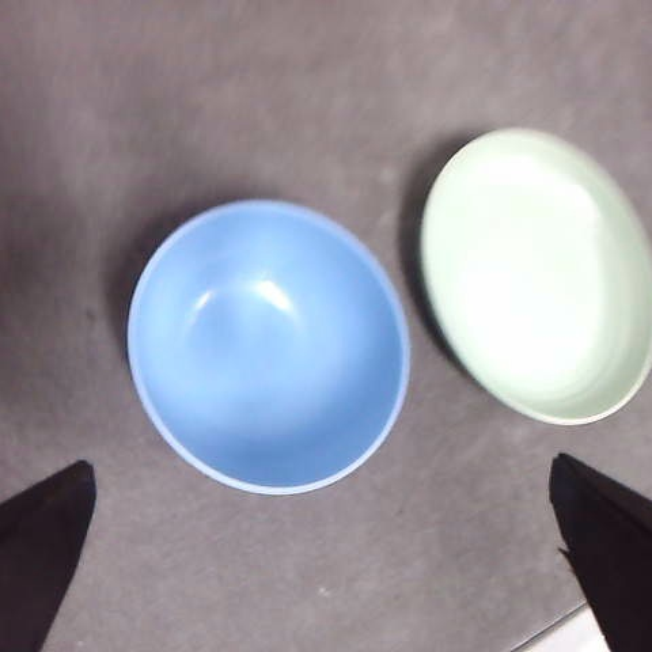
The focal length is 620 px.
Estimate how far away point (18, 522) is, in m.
0.096
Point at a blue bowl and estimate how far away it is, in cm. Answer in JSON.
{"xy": [266, 347], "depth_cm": 33.2}
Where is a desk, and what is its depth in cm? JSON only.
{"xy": [42, 163], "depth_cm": 30.9}
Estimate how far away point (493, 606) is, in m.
0.364
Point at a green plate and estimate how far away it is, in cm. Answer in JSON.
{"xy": [544, 275], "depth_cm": 43.3}
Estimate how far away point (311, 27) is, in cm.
40.1
